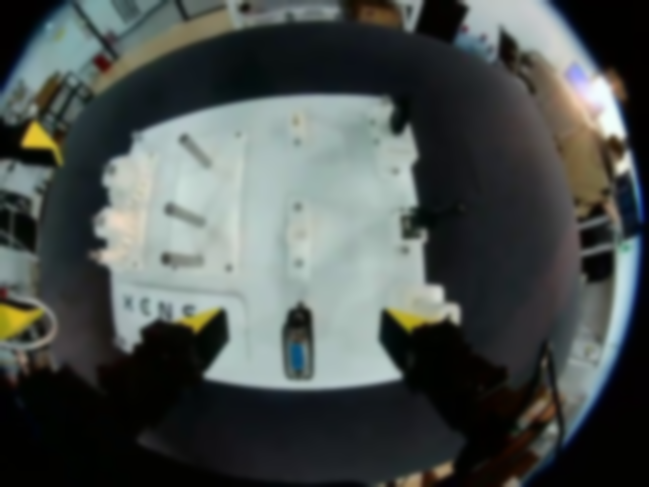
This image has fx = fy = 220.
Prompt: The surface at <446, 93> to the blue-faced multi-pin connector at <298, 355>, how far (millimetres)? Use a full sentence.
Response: As the crow flies, the surface at <446, 93> to the blue-faced multi-pin connector at <298, 355> is 305 mm.

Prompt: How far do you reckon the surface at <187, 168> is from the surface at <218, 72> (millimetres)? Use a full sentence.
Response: From the surface at <187, 168> to the surface at <218, 72> it is 149 mm.

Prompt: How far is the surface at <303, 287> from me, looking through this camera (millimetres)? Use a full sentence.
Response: Seen from the camera, the surface at <303, 287> lies at a depth of 147 mm.

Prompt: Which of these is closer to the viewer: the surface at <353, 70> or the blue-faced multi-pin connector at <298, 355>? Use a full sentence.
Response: The nearer to the camera, of the surface at <353, 70> and the blue-faced multi-pin connector at <298, 355>, is the blue-faced multi-pin connector at <298, 355>.

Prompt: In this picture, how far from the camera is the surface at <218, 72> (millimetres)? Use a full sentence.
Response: The distance between the camera and the surface at <218, 72> comes out to 191 mm.

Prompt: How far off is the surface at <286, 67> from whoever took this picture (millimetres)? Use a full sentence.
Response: In this image, the depth of the surface at <286, 67> is roughly 187 mm.

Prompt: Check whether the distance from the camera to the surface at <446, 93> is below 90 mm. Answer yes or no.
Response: no

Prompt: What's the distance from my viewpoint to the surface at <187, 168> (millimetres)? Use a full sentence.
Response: The surface at <187, 168> lies at roughly 160 mm from the camera.

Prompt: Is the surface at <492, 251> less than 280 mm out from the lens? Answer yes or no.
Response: yes

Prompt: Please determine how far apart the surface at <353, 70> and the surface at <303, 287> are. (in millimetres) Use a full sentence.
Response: The Euclidean distance from the surface at <353, 70> to the surface at <303, 287> measures 232 mm.

